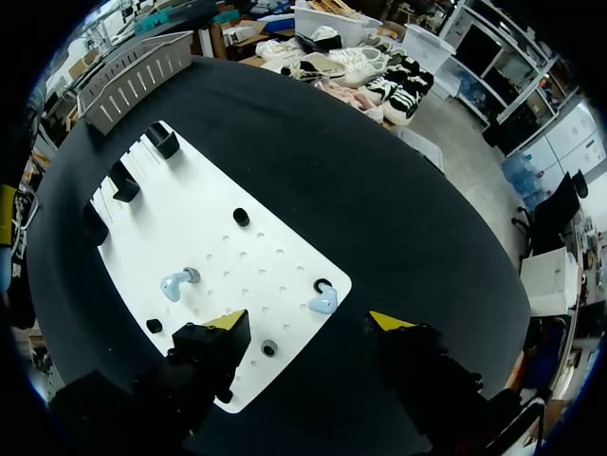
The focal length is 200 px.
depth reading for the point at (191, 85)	20.5 cm
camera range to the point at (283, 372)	13.2 cm
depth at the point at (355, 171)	18.4 cm
